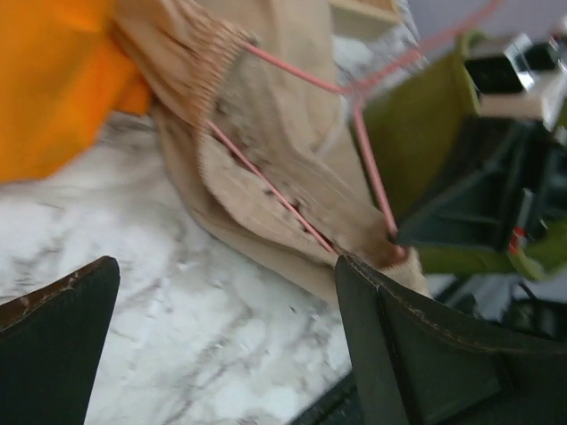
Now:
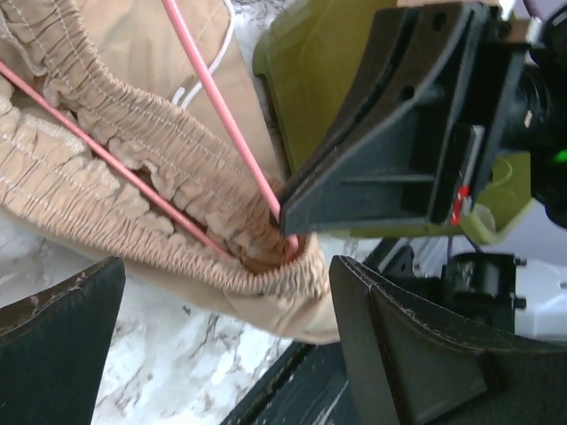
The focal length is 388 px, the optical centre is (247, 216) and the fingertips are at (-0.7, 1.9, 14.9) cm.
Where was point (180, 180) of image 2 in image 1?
[321, 212]
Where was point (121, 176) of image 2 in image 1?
[286, 207]
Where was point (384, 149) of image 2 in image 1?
[463, 199]
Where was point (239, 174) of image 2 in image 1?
[363, 212]
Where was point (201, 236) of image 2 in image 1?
[329, 248]
